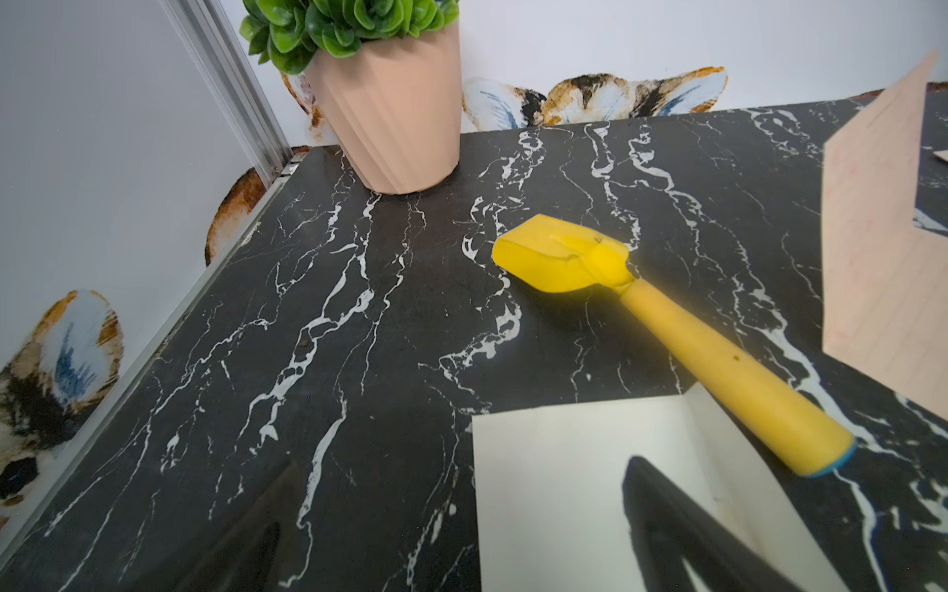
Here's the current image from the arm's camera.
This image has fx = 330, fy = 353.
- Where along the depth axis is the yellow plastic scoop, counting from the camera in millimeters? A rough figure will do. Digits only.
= 209
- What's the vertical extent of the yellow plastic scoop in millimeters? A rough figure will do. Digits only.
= 30
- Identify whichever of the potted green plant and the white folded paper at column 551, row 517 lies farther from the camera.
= potted green plant
